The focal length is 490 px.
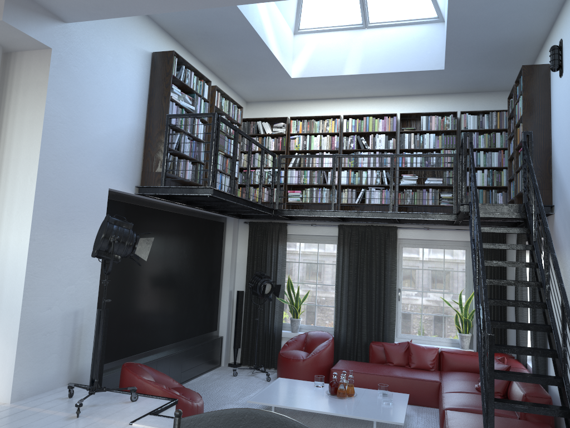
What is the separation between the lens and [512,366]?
6.18 metres

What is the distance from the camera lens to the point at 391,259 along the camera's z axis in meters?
7.65

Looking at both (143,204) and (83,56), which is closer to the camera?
(83,56)

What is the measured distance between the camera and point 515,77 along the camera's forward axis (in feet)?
23.1

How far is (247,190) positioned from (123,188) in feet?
5.41

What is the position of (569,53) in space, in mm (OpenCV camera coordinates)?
(2770, -1365, 4799)

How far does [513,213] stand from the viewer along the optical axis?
5.30 metres

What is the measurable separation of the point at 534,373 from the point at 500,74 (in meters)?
3.96

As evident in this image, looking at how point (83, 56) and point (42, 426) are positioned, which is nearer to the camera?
point (42, 426)

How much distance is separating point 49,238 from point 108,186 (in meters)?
0.93

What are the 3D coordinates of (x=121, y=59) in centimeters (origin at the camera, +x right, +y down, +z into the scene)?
(-176, -145, 532)

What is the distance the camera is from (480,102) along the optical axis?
7.70 metres

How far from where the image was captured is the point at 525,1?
16.6ft

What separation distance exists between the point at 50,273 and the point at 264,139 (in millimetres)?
4640

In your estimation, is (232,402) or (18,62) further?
(232,402)

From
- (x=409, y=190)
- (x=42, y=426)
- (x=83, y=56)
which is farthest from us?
(x=409, y=190)

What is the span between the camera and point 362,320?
25.0ft

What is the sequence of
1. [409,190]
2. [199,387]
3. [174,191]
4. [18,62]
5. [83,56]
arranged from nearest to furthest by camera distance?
[18,62] < [83,56] < [174,191] < [199,387] < [409,190]

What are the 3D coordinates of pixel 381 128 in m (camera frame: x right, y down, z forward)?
(1.53, -1.04, 7.82)

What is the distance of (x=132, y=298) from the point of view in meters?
5.77

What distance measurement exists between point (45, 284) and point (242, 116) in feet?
16.6

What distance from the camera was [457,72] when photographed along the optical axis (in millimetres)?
6965

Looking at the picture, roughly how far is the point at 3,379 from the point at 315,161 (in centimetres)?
533
